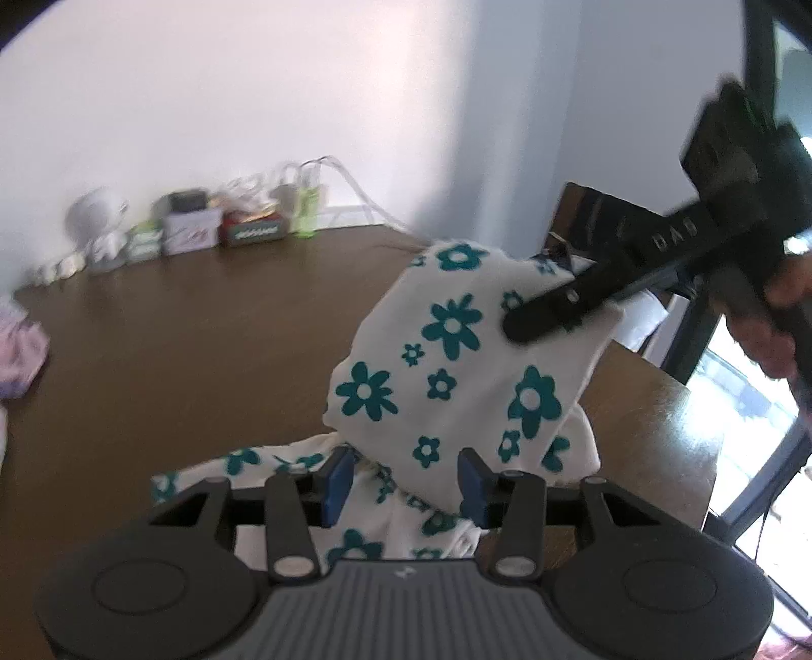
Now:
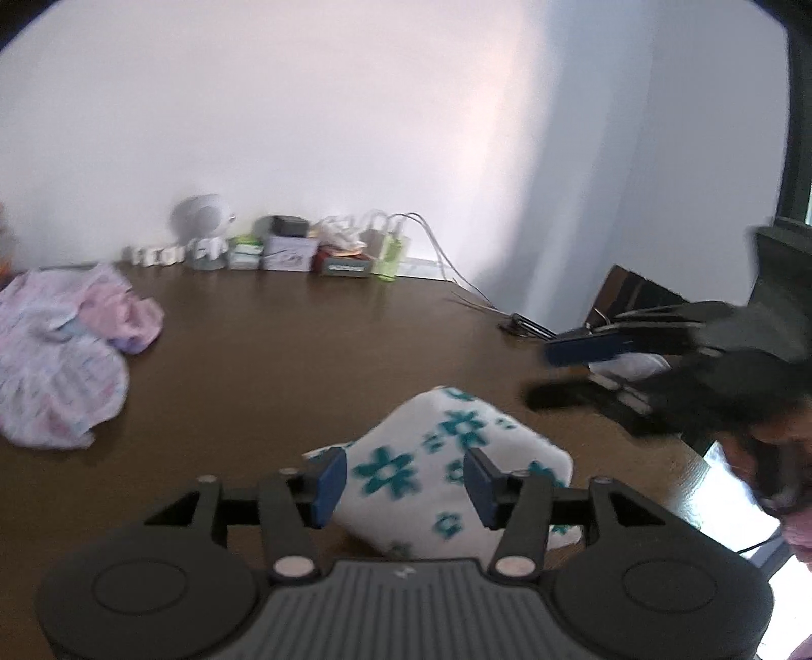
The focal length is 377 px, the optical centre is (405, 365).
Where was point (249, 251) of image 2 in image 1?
[147, 239]
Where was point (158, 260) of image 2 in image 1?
[58, 274]
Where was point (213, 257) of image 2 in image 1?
[113, 255]
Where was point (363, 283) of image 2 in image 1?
[279, 246]
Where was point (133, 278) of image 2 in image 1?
[32, 303]
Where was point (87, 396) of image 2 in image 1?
out of view
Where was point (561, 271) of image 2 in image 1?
[509, 197]
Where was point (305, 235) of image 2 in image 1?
[206, 206]
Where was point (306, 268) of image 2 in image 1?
[212, 242]
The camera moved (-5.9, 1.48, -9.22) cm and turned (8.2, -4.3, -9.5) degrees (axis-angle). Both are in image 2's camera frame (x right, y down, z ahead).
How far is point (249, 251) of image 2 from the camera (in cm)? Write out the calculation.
In image 1: (147, 239)
Lens distortion: too large to triangulate
Estimated depth: about 63.4 cm
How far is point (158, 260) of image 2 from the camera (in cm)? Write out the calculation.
In image 1: (58, 274)
Lens distortion: too large to triangulate
Estimated depth: about 56.4 cm
